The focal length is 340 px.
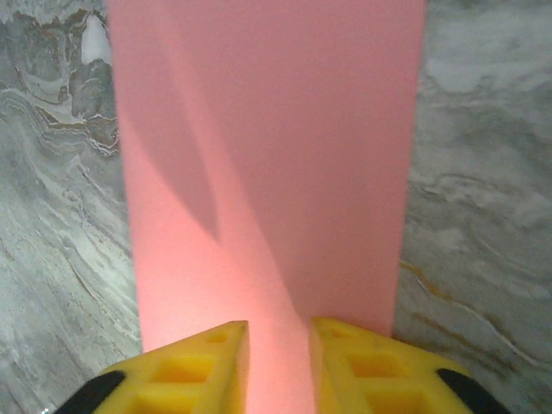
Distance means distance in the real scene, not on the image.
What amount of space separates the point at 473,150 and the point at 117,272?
14.3 centimetres

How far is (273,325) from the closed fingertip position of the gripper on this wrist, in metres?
0.012

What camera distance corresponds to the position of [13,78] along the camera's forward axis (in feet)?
0.561

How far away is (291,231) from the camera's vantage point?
0.312 feet

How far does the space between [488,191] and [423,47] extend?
0.106 ft

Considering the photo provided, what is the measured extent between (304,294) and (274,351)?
0.025 m

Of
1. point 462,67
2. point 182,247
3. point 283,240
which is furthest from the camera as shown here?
point 182,247

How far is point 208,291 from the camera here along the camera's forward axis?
0.389 ft

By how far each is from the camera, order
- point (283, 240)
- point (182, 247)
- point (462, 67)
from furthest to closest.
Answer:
point (182, 247)
point (283, 240)
point (462, 67)

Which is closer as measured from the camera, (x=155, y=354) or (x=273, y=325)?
(x=155, y=354)

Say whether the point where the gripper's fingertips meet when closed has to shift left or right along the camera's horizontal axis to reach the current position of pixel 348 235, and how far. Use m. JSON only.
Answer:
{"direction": "right", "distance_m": 0.017}

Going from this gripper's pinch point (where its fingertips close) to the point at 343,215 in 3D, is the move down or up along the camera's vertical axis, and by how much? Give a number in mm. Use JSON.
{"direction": "up", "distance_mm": 33}

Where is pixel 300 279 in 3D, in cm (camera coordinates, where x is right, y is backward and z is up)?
(0.7, -9.6, -2.1)

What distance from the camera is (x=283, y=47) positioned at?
8.7cm

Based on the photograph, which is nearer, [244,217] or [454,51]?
[454,51]

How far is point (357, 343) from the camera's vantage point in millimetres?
74

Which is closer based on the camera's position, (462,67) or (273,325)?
(462,67)

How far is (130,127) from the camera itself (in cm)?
12.6

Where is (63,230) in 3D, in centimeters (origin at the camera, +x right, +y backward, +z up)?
(-10.9, -17.0, -1.2)

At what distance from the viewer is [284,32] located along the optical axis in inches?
3.37

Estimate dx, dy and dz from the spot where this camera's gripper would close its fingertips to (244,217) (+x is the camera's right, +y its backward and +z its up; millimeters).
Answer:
(-11, -10, 32)

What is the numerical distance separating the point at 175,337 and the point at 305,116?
0.334 ft

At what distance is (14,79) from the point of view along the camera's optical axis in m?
0.170

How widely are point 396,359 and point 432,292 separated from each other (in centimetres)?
1.8

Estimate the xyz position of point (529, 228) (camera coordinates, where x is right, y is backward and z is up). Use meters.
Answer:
(0.049, -0.065, -0.004)

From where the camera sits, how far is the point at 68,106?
5.79 inches

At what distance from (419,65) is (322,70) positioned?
0.074 feet
